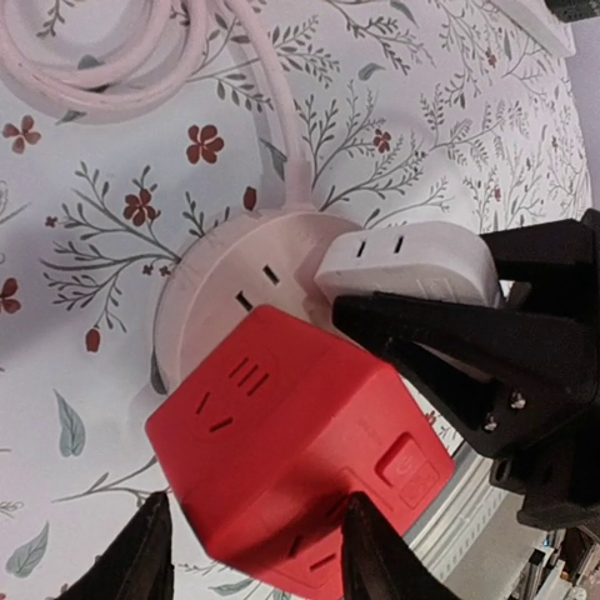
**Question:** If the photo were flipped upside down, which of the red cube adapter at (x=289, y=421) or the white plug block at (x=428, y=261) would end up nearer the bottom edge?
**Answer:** The white plug block

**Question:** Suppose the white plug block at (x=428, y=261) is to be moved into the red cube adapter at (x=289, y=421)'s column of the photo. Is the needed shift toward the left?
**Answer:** Yes

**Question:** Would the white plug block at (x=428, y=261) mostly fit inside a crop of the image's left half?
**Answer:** No

